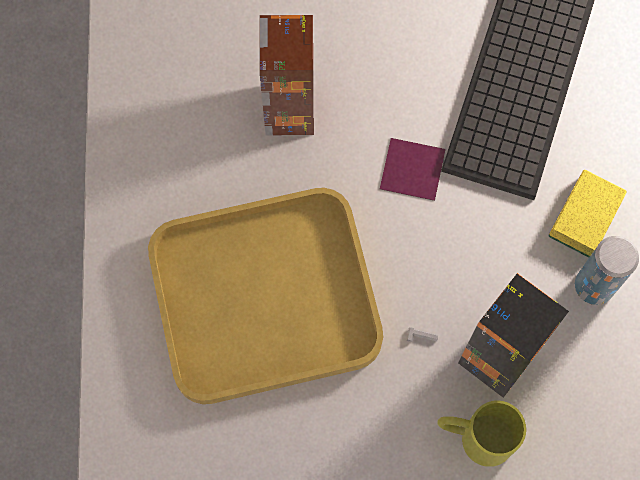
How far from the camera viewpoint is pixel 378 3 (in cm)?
175.0

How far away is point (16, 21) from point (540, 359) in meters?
1.672

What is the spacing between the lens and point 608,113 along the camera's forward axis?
1.698 m

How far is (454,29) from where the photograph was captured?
5.701ft

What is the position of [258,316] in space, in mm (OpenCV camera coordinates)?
(-80, 99, 1604)

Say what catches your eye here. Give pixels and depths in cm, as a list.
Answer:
- sponge [587,213]: 162.2 cm
- box [511,334]: 138.2 cm

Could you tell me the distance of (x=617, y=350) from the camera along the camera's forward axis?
159.5cm

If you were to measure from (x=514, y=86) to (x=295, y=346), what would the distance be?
1.533ft

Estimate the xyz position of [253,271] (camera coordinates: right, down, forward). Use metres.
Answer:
(-0.087, 0.041, 1.623)

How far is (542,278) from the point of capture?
1.625 metres

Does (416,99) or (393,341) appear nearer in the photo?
(393,341)

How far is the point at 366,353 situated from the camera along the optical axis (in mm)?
1590

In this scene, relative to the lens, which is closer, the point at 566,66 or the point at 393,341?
the point at 393,341

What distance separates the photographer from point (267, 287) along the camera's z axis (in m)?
1.617

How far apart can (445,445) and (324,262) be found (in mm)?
283

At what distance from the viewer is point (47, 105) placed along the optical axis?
2728mm

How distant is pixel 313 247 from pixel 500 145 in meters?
0.289
